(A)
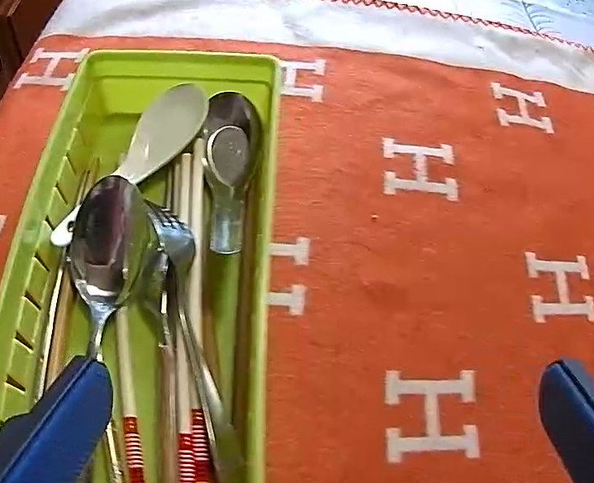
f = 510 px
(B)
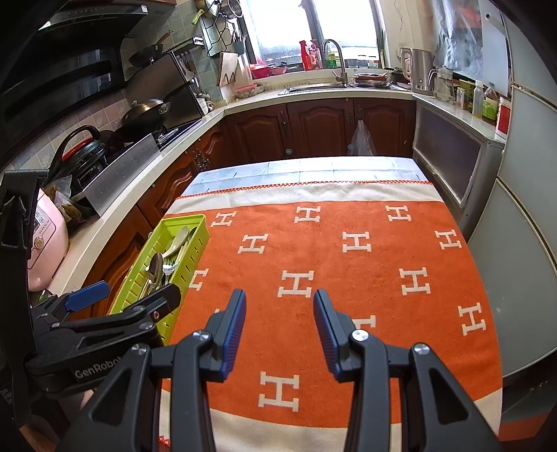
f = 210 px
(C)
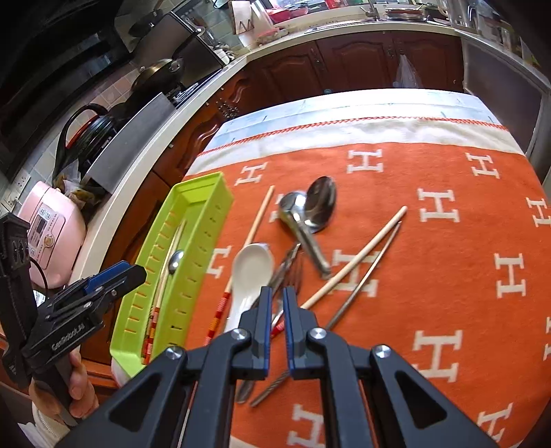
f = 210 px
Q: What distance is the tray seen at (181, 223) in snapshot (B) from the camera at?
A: 0.402 metres
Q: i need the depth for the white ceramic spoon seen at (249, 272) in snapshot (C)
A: 0.213 metres
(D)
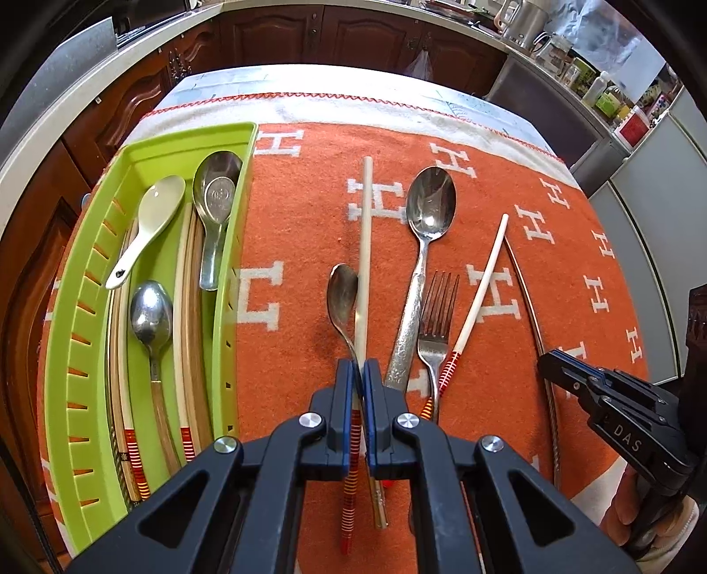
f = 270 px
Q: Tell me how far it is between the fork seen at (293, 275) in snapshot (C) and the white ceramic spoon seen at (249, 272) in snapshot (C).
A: 0.045 metres
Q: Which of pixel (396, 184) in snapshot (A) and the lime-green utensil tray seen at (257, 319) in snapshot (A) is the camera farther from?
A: Pixel (396, 184) in snapshot (A)
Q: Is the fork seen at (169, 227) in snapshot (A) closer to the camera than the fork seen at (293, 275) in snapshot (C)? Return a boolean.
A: False
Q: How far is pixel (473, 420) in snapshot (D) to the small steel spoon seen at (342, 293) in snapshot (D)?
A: 0.113 metres
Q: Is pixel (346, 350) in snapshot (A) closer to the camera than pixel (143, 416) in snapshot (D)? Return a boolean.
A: False
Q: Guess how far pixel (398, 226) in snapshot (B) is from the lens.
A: 0.331 metres
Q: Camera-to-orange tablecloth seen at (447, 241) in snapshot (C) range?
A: 0.152 metres
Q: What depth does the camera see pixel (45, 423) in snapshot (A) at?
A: 0.085 metres
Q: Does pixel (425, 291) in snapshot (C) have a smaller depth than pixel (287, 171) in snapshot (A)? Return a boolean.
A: True
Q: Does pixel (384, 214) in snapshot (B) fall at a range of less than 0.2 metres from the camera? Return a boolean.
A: False
